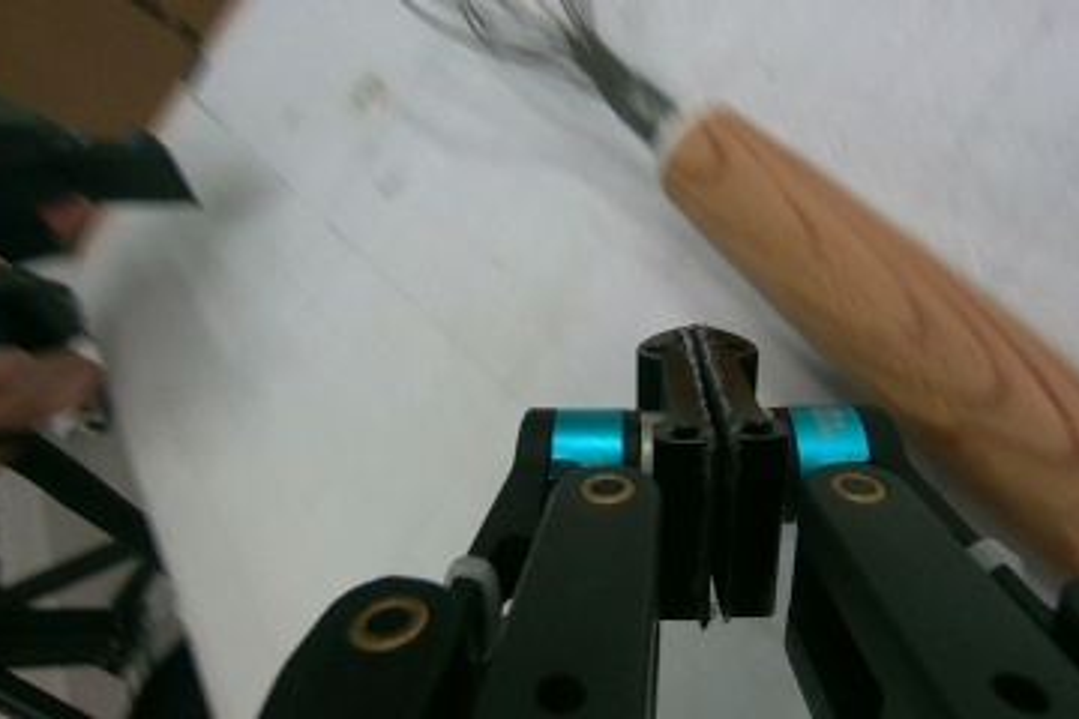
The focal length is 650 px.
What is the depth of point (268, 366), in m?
0.220
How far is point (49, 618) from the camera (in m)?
1.365
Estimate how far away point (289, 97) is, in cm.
28.4
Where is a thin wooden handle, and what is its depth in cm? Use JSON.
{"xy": [1032, 435], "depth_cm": 7.3}
